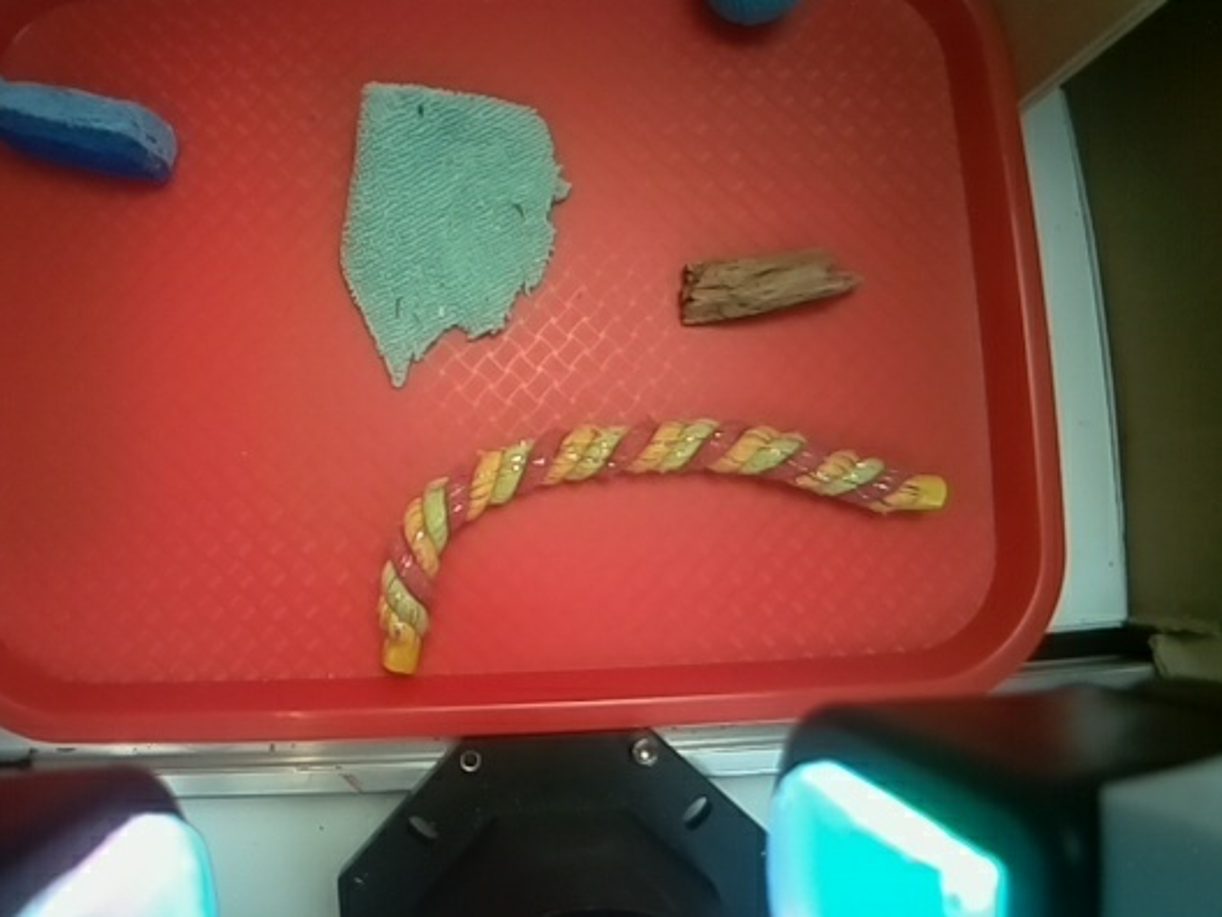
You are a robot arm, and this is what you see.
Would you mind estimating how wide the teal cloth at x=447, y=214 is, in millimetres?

74 millimetres

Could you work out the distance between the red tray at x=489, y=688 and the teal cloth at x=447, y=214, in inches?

6.6 inches

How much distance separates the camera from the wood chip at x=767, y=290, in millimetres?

268 millimetres

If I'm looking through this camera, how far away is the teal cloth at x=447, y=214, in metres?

0.269 metres

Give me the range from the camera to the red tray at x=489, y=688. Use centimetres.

25.9 centimetres

